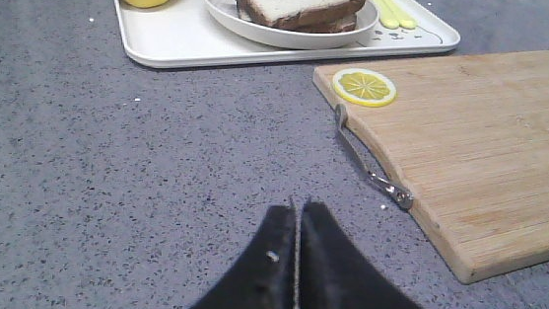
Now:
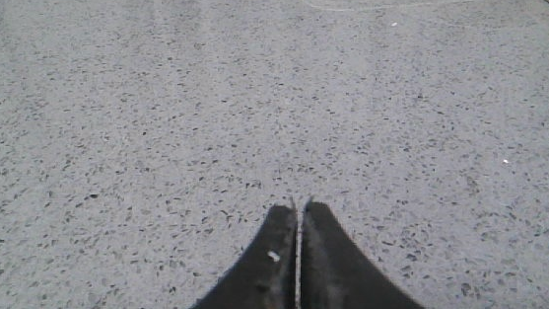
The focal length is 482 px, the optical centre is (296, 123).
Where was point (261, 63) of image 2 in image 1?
[76, 162]
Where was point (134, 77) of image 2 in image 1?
out of view
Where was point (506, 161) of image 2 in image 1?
hidden
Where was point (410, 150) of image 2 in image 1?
[192, 254]
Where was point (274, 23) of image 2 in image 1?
[92, 111]
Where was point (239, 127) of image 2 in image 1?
[49, 239]
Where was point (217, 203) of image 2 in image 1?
out of view
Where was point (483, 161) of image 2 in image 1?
hidden
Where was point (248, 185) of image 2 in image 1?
[54, 300]
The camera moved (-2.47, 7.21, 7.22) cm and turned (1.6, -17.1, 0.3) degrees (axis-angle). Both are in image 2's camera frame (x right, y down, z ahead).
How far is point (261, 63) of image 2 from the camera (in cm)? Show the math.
In image 1: (76, 162)
Lens distortion: small
Without the rotation = (76, 162) rotated by (-1.6, 17.1, -0.3) degrees = (233, 173)
Disparity in y = 173 - 63 = 110 px
Pixels from centre = 173 - 123 = 50 px
Depth = (focal length * move down - pixels from centre * move ahead) / disparity = (482 * 7.21 - 50 * 7.22) / 110 = (3475.22 - 361) / 110 = 3114.22 / 110 = 28.3 cm
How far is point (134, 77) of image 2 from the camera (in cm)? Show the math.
In image 1: out of view, so can't triangulate
Depth: about 27.8 cm
